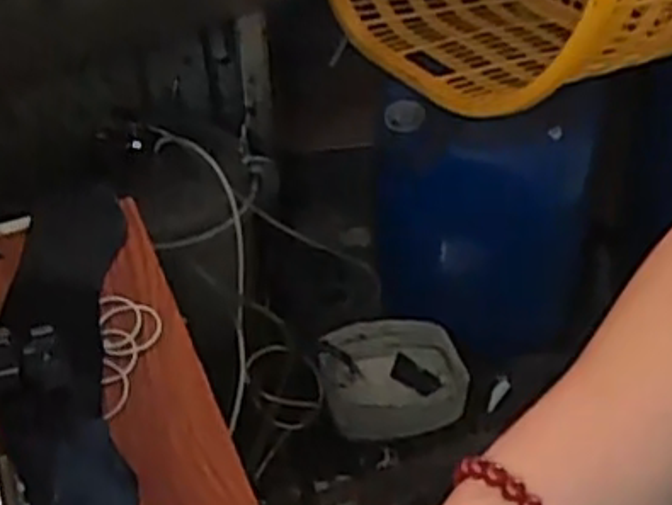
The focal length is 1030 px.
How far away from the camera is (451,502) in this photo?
0.356 m

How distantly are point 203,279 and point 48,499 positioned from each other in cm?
70.5

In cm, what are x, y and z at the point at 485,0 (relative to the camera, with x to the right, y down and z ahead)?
(22.9, -38.7, 162.7)

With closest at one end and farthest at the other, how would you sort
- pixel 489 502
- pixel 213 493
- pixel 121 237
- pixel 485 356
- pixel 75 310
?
pixel 489 502 → pixel 213 493 → pixel 75 310 → pixel 121 237 → pixel 485 356

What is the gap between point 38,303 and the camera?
675mm

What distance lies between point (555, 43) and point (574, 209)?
9.02 inches

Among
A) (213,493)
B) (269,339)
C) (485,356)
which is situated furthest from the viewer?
(485,356)

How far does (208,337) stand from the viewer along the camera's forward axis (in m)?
1.333

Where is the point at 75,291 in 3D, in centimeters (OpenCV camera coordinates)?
(-18.6, 2.8, 72.5)

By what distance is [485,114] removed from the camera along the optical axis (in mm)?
1273

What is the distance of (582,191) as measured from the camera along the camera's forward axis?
56.22 inches

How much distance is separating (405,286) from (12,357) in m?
1.075

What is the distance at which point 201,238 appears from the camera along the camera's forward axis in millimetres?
1319

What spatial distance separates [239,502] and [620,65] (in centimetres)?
84.6

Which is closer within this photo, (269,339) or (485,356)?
(269,339)

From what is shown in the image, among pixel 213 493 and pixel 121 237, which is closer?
pixel 213 493

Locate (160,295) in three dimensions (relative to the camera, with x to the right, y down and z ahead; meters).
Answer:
(-0.128, 0.031, 0.741)

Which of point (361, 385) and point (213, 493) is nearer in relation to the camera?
point (213, 493)

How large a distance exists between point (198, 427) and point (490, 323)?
975 mm

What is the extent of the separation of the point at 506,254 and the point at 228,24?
1.658ft

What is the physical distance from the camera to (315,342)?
1477 mm

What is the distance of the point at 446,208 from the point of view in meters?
1.412

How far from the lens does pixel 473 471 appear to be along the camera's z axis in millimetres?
362
